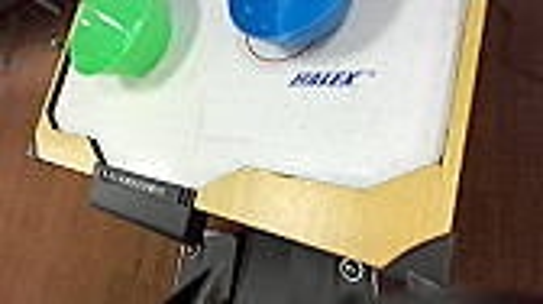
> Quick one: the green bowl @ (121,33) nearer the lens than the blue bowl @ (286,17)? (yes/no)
No
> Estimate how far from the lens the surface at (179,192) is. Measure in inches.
That's 15.3 inches.
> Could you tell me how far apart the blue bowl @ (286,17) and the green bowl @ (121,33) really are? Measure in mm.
I get 365 millimeters.
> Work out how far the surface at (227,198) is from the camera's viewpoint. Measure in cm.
Somewhere near 35.5 centimeters.
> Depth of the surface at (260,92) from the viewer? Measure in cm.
36.5 centimeters.
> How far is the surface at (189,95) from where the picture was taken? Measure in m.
Its depth is about 0.428 meters.
